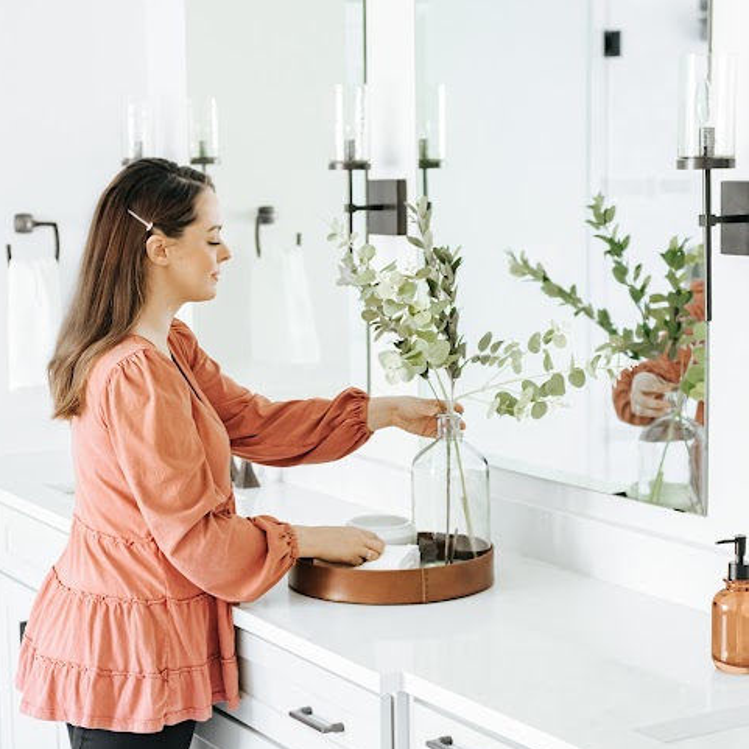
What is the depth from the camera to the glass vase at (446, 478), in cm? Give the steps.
Edges: (448, 410), (453, 563)
Actual size across the view ≈ 24.3 cm
Size in pixels = √((453 − 448)² + (563 − 410)²) = 153 px
Focal length ≈ 1570 px
Depth = focal length × actual size / size in pixels = 1570 × 24.3 / 153 = 249.4 cm
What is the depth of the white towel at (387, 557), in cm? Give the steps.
Edges: (355, 567), (419, 564)
Actual size across the view ≈ 9.9 cm
Size in pixels = √((419 − 355)² + (567 − 564)²) = 64 px
Depth = focal length × actual size / size in pixels = 1570 × 9.9 / 64 = 242.9 cm
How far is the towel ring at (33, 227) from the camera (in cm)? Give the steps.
Edges: (6, 246), (60, 246)
Actual size across the view ≈ 12.8 cm
Size in pixels = 60 − 6 = 54 px
Depth = focal length × actual size / size in pixels = 1570 × 12.8 / 54 = 372.1 cm
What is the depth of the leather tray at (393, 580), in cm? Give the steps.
Edges: (290, 587), (493, 574)
Actual size across the view ≈ 30.8 cm
Size in pixels = √((493 − 290)² + (587 − 574)²) = 203 px
Depth = focal length × actual size / size in pixels = 1570 × 30.8 / 203 = 238.2 cm
